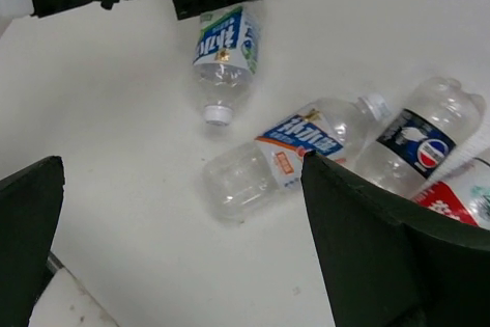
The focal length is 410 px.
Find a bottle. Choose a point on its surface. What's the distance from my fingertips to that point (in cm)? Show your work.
Where the fingertips would meet: at (182, 163), depth ≈ 14.9 cm
Bottle: at (441, 114), depth ≈ 36.1 cm
Ahead = object depth − fingertip depth = 36.1 − 14.9 = 21.2 cm
Right of the fingertips ≈ 22.3 cm
Down from the fingertips ≈ -1.5 cm
Distance = √(ahead² + right² + down²) = √(21.2² + 22.3² + (-1.5)²) = 30.8 cm
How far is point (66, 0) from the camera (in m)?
0.30
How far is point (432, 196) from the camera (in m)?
0.34
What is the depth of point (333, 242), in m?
0.12
